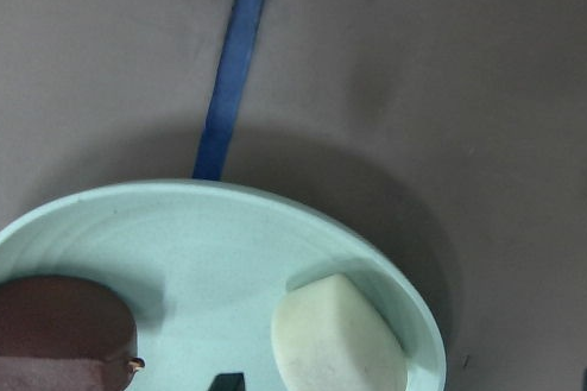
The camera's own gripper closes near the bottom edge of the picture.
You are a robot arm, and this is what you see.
How far away from the fingertips is the brown bun seen at x=56, y=340?
Answer: 13.5 cm
how far do I still have to push forward to be even with the cream bun seen at x=339, y=348
Answer: 5.1 cm
sideways offset the cream bun seen at x=339, y=348 vs gripper
Answer: Left: 2.4 cm
